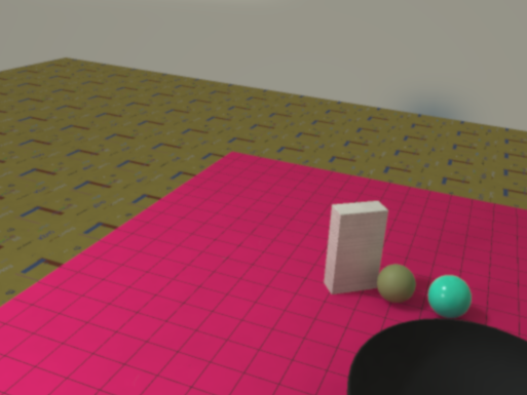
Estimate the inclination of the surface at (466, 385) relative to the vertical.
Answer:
approx. 58 degrees
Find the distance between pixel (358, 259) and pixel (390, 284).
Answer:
approx. 2 in
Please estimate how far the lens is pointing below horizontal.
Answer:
approx. 25 degrees
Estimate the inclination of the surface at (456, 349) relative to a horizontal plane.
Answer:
approx. 60 degrees
